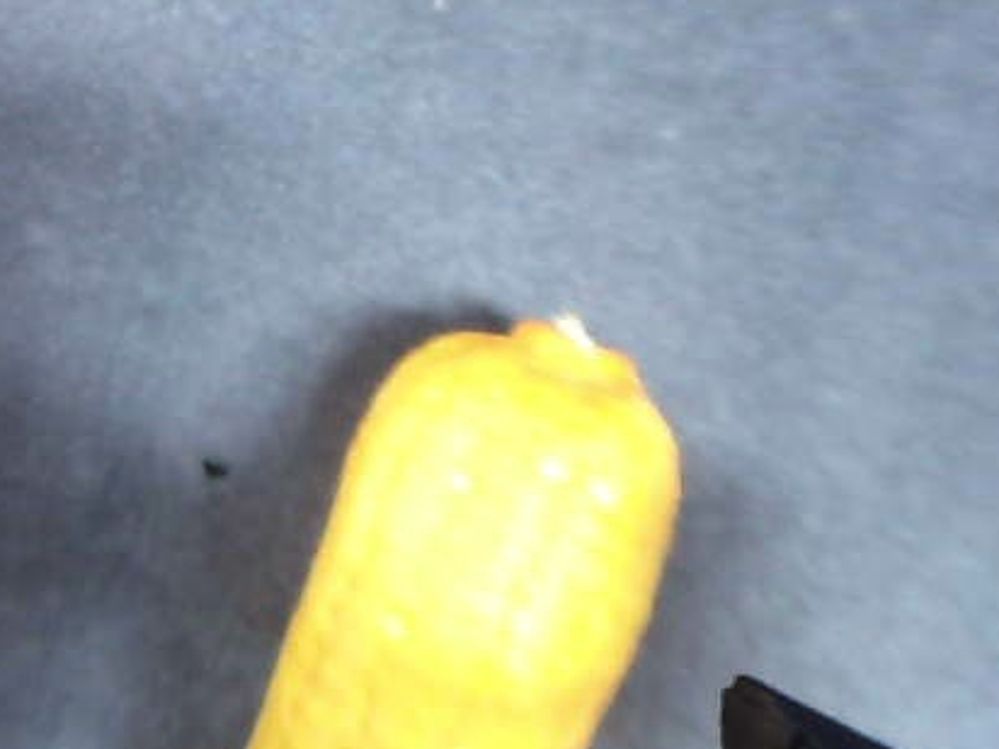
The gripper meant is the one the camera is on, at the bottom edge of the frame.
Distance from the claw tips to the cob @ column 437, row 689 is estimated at 0.5 in.
